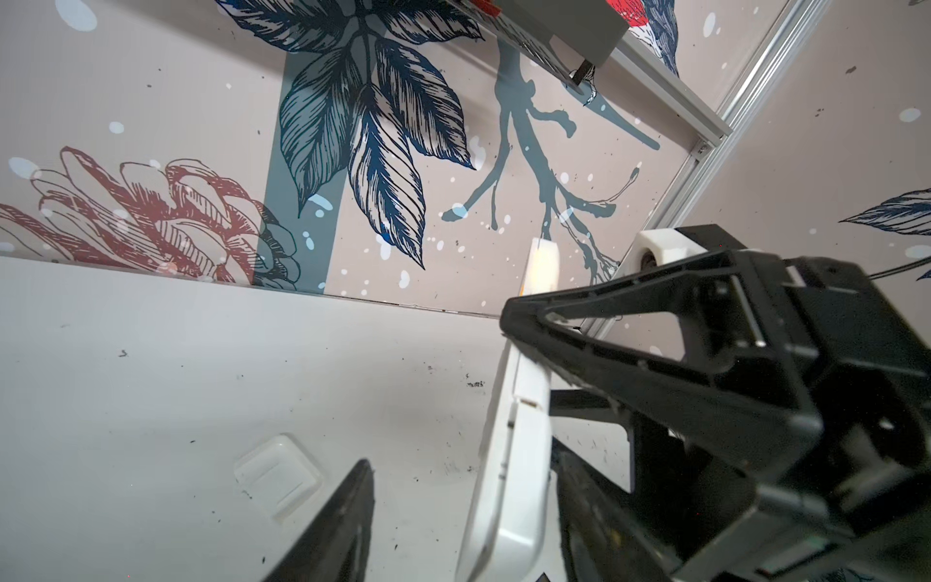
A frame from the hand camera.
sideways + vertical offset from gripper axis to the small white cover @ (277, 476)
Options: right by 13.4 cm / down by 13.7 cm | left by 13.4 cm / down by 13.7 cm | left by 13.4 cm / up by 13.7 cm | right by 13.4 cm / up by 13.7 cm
left by 13.4 cm / down by 13.7 cm
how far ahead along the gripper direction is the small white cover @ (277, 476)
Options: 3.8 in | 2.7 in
3.8 in
